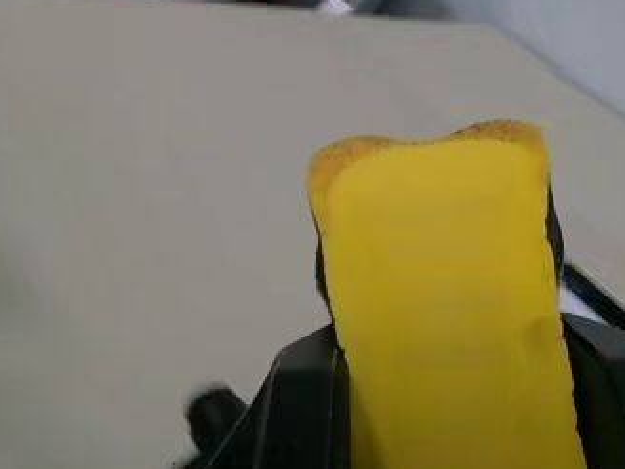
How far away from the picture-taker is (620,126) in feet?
2.022

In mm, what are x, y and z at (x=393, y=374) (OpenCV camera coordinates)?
(9, 15, 80)

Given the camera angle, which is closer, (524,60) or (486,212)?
(486,212)

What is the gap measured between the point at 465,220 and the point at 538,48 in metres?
0.652

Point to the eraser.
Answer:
(458, 395)

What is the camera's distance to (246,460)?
7.0 centimetres

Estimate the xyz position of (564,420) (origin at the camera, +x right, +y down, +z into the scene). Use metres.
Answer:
(0.026, 0.019, 0.075)

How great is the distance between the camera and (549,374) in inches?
3.04

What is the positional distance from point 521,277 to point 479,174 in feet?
0.047

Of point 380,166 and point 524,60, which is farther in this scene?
point 524,60

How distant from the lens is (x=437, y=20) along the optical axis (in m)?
0.769

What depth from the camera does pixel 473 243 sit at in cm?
8.6

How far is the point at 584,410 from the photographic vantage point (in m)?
0.079

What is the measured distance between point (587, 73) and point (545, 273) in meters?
0.620

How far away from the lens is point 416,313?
3.27 inches

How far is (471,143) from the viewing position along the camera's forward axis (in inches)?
3.65
